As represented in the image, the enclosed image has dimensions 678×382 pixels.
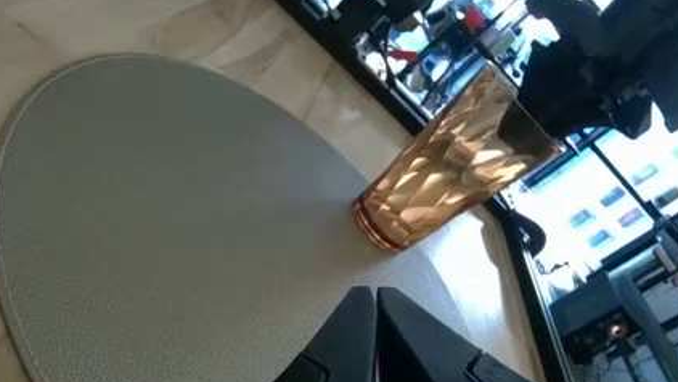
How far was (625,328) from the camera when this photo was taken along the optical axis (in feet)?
10.732

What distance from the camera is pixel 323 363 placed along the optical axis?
0.232 ft

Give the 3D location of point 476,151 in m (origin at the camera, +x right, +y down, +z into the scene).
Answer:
(0.101, -0.028, 0.388)

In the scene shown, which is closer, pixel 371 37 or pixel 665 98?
pixel 665 98

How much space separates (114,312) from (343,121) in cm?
39.7

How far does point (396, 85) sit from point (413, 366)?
0.704 metres

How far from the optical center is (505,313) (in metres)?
0.565

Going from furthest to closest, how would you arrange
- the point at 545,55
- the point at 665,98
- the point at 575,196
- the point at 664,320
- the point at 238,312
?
the point at 575,196 > the point at 664,320 > the point at 545,55 > the point at 665,98 > the point at 238,312

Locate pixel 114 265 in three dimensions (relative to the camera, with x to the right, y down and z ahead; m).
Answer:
(-0.102, 0.034, 0.235)

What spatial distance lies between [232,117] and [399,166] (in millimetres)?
138

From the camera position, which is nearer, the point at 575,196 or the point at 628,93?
the point at 628,93

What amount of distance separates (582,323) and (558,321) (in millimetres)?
175

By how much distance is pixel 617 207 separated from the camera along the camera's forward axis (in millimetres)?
4136

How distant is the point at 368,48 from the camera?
29.46 inches

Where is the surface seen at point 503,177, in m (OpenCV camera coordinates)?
(0.123, -0.010, 0.394)

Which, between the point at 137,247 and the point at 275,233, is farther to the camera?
the point at 275,233

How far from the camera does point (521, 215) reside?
79.1 centimetres

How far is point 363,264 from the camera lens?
1.331ft

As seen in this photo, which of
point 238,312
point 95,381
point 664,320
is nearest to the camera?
point 95,381

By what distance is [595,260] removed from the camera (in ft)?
13.681

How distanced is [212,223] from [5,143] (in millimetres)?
112

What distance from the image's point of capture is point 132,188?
0.276 meters

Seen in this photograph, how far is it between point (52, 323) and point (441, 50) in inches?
170.52
